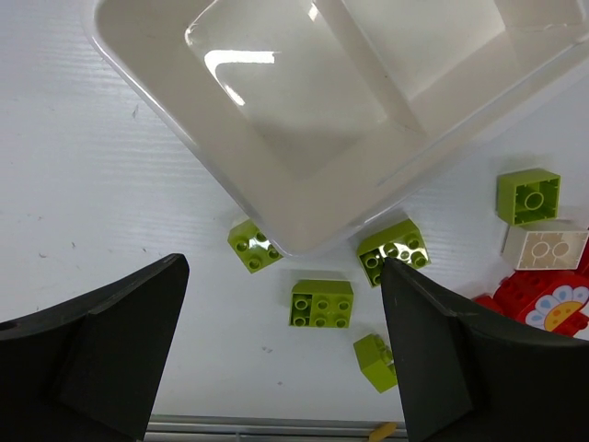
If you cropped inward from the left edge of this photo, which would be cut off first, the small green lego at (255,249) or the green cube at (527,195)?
the small green lego

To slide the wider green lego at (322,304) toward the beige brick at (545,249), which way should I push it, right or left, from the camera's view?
right

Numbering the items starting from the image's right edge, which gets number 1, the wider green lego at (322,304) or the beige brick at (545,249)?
the beige brick

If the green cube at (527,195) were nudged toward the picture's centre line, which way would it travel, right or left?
left

